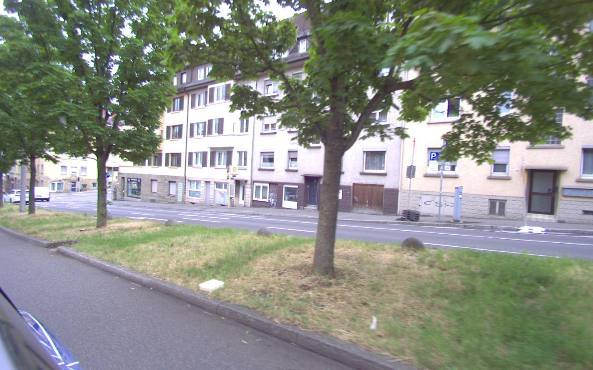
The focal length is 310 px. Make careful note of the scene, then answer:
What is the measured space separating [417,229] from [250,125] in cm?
1787

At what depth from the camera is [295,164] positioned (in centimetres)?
2389

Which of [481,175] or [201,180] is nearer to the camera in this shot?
[481,175]

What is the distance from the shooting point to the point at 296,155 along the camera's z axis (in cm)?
2368

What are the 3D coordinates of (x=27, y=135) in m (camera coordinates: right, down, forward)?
(-14.37, -2.58, 16.73)

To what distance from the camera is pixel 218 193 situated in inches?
1148

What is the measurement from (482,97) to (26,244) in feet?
37.0

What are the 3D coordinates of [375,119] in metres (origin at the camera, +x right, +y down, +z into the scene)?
(1.21, -0.91, 4.47)

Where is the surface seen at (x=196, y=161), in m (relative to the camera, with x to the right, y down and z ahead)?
(-9.96, -2.32, 32.14)

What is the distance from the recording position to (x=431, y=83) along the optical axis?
2677 mm

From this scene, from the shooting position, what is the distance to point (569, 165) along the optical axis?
1388 cm

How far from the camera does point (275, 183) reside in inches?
971

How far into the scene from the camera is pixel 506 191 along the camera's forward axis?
605 inches

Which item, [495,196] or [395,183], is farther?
[395,183]

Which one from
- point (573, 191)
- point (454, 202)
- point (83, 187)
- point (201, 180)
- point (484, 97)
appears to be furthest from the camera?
point (83, 187)

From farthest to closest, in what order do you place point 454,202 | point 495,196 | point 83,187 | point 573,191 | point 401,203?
point 83,187 > point 401,203 > point 454,202 > point 495,196 > point 573,191

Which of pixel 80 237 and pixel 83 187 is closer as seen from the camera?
pixel 80 237

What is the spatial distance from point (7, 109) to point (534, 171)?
973 inches

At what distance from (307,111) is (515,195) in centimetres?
1543

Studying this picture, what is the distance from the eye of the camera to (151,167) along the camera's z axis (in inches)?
1453

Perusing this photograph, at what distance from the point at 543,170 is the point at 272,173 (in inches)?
672

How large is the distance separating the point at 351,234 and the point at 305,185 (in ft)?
41.1

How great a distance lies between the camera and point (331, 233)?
10610 mm
